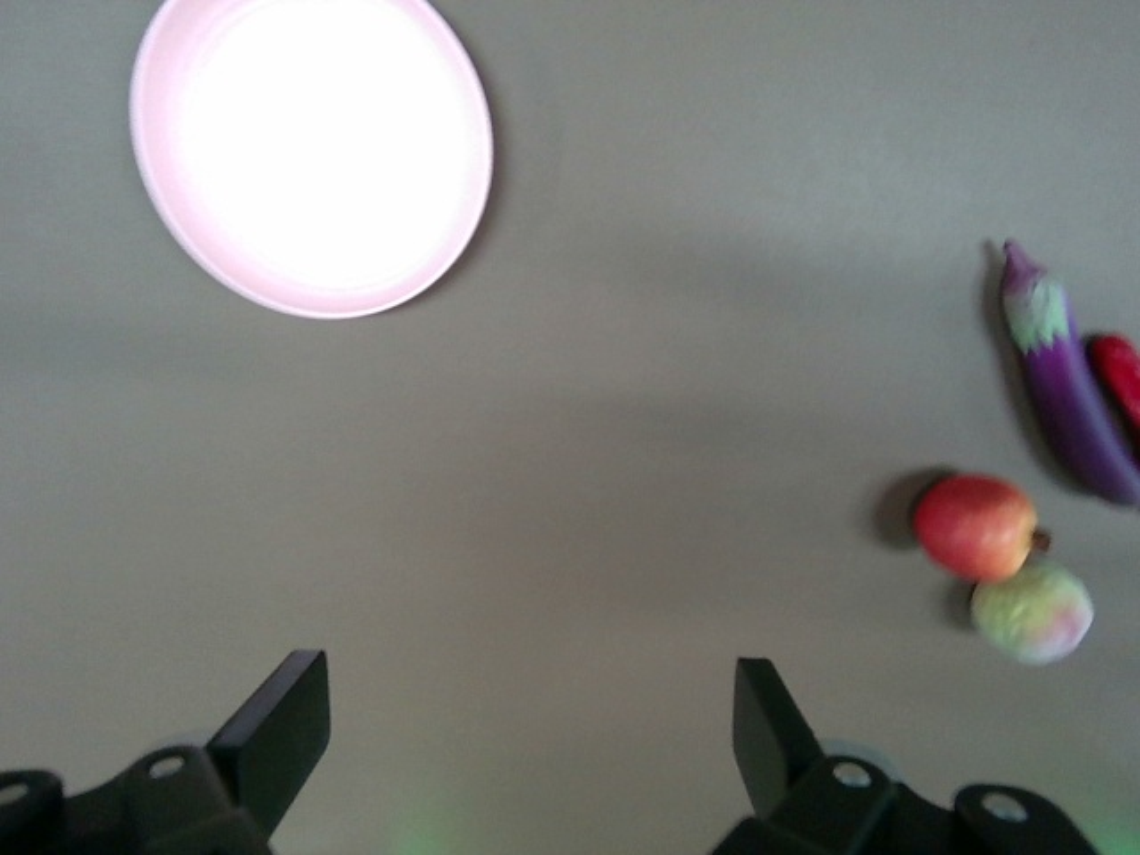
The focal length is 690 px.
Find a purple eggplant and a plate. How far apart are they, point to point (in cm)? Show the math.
Purple eggplant: pixel (1078, 426), depth ≈ 49.7 cm
Plate: pixel (310, 134), depth ≈ 40.7 cm
Difference across the image ≈ 55.0 cm
Depth difference = 49.7 - 40.7 = 9.0 cm
Distance = √(difference across the image² + depth difference²) = √(55.0² + 9.0²) = 55.7 cm
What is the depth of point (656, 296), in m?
0.468
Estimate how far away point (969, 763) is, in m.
0.654
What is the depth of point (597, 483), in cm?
51.2
